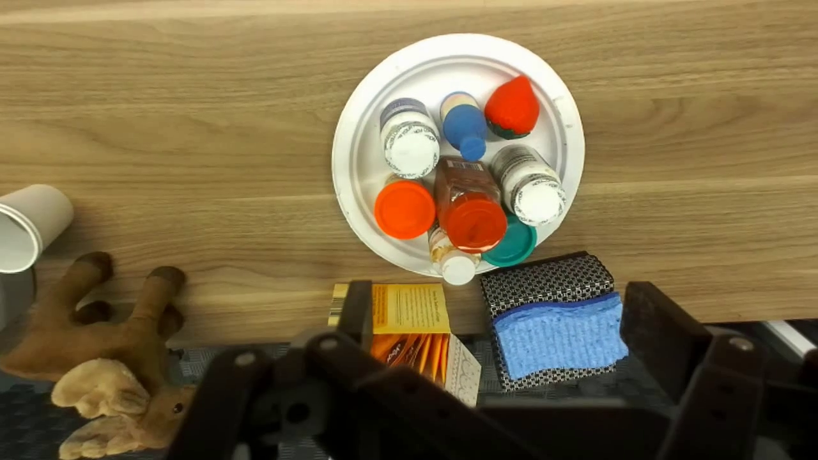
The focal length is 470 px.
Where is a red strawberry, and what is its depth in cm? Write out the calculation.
Pixel: (513, 108)
Edge pixels: (501, 85), (527, 134)
Span in pixels = sqrt((527 - 501)^2 + (134 - 85)^2) = 55 px
Physical span: about 4.3 cm
Distance = focal length * physical span / span in pixels = 470 * 4.3 / 55 = 36.7 cm
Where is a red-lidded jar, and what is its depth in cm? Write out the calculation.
Pixel: (473, 220)
Edge pixels: (437, 210), (500, 196)
Span in pixels = sqrt((500 - 437)^2 + (210 - 196)^2) = 65 px
Physical span: about 5.0 cm
Distance = focal length * physical span / span in pixels = 470 * 5.0 / 65 = 36.2 cm
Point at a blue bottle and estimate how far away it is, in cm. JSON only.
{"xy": [464, 124], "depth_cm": 34.8}
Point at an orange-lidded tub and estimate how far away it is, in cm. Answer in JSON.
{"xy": [404, 209], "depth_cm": 38.8}
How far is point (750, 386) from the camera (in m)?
0.093
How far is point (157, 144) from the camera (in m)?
0.410
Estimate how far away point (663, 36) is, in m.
0.385
